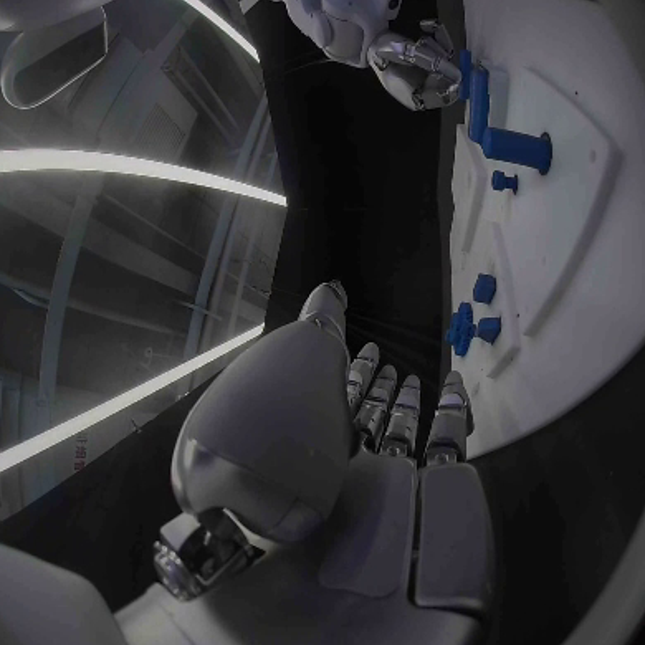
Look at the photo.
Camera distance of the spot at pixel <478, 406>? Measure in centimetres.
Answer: 16.7 centimetres
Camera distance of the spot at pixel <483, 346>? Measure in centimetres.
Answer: 17.2 centimetres
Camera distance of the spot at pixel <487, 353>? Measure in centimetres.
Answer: 15.7 centimetres
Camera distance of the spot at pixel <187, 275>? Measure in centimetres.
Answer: 210.7 centimetres
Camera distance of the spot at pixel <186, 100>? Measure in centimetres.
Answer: 174.6 centimetres
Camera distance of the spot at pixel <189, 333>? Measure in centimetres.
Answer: 220.7 centimetres
